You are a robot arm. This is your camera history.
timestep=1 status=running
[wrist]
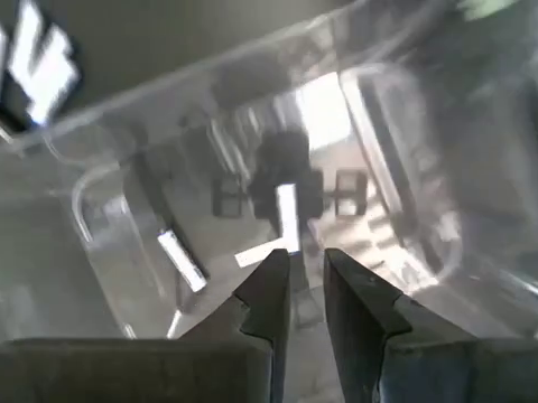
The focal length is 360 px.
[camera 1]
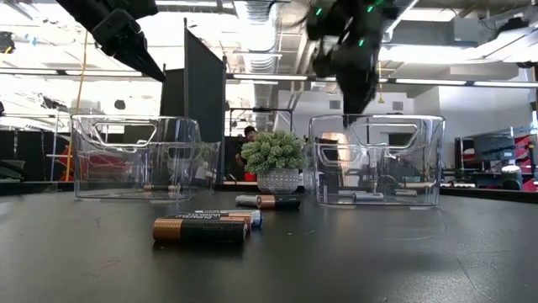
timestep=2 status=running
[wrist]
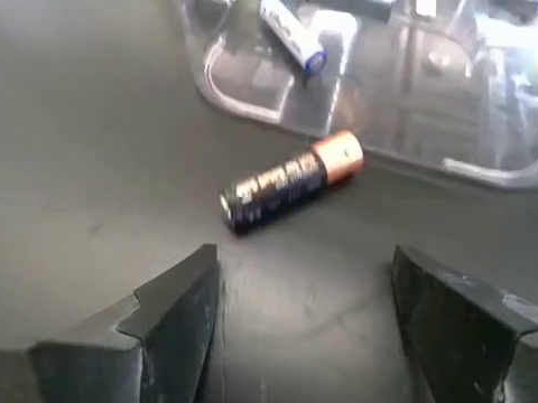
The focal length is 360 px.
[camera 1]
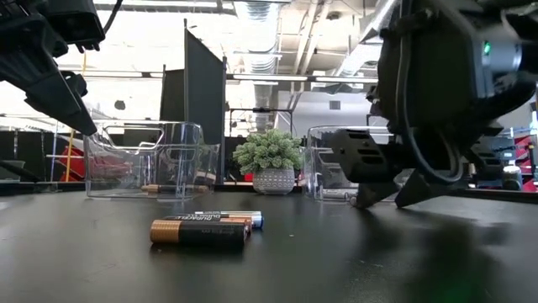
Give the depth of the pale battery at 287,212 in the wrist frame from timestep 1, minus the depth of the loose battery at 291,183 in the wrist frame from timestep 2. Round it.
12 cm
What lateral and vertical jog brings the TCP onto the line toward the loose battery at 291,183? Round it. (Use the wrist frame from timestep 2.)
0 cm left; 2 cm up
